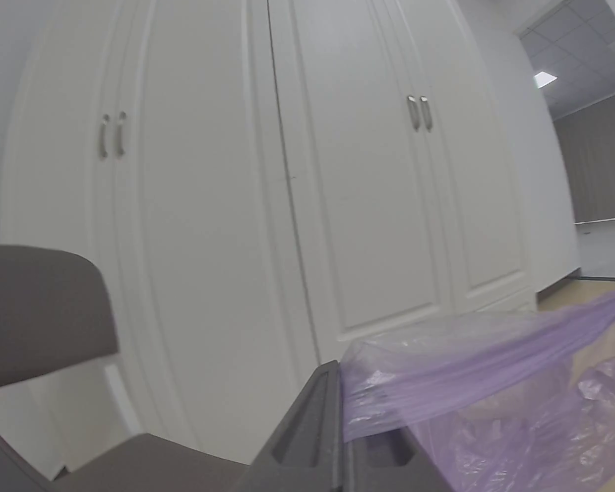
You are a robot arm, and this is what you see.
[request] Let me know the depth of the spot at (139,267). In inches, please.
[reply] 20.2 inches
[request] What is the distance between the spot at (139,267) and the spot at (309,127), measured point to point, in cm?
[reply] 49.8 centimetres
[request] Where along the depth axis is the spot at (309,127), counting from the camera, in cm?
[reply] 58.3 centimetres
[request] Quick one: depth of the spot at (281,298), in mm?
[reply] 564 millimetres
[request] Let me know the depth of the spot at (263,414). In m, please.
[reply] 0.550 metres
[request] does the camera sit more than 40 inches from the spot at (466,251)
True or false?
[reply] False
